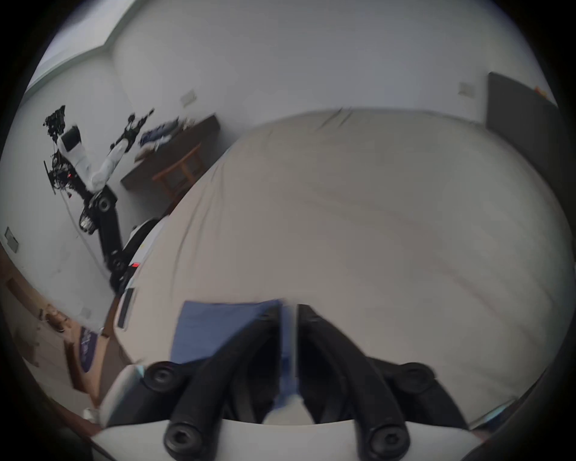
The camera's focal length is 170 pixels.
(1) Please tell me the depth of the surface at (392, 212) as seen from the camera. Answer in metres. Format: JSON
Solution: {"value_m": 0.332}
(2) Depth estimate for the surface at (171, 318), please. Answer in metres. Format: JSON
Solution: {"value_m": 0.300}
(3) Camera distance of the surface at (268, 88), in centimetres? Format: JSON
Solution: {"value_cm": 91.8}
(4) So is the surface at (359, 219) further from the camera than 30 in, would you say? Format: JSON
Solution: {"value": false}
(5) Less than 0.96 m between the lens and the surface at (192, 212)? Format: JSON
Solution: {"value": true}
